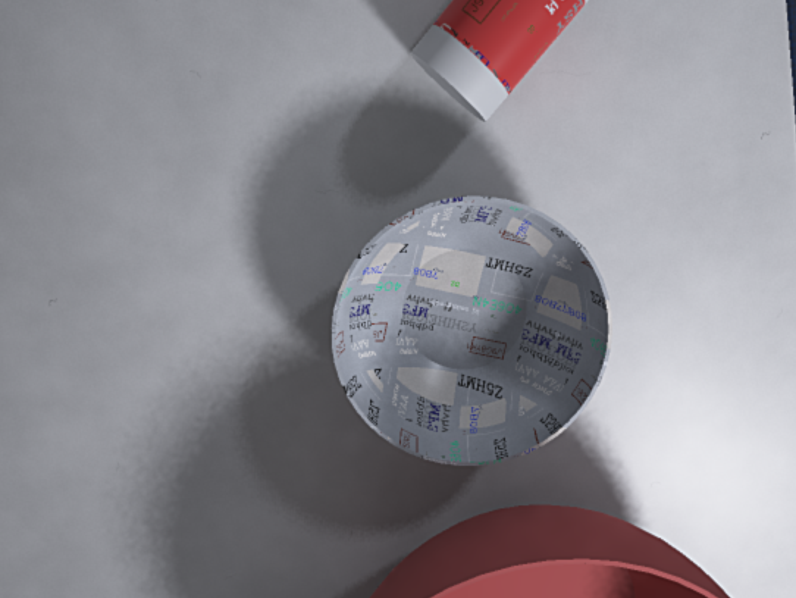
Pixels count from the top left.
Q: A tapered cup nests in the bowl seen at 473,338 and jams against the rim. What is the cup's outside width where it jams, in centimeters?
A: 12.2
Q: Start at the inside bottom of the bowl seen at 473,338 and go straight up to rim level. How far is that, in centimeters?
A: 4.7
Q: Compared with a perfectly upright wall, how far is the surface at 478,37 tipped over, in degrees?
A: 80
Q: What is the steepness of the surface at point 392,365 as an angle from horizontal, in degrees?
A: 46
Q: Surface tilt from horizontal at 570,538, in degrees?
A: 86
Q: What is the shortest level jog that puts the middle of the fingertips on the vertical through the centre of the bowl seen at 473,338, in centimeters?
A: 3.2
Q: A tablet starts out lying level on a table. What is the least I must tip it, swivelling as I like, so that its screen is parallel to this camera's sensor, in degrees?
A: 14
